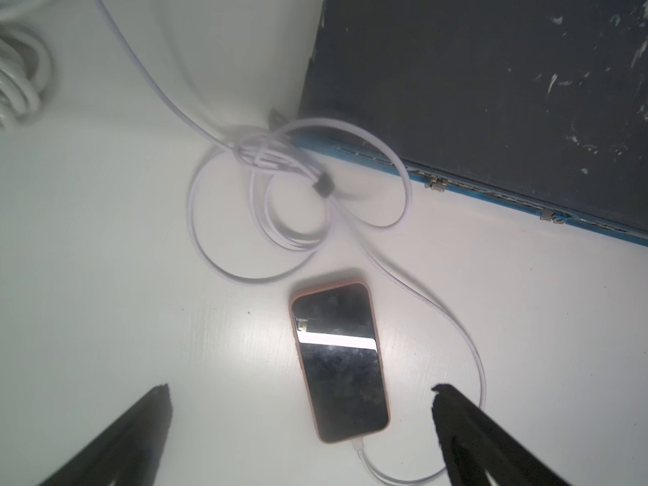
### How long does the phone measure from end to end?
approx. 15 centimetres

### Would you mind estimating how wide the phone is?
approx. 7 centimetres

